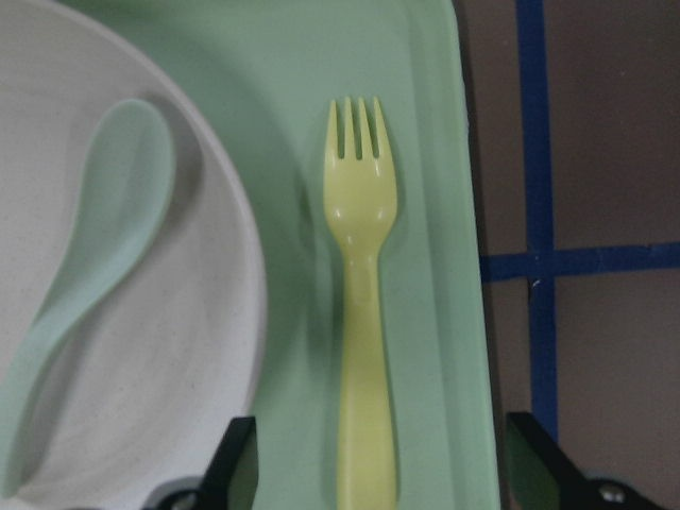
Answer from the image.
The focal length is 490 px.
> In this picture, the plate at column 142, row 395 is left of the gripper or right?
Confirmed: left.
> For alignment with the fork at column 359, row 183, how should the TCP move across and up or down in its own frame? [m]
Go 0.006m to the left and 0.082m up.
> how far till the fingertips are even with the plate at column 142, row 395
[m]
About 0.021m.
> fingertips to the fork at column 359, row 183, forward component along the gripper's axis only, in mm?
23mm or so.
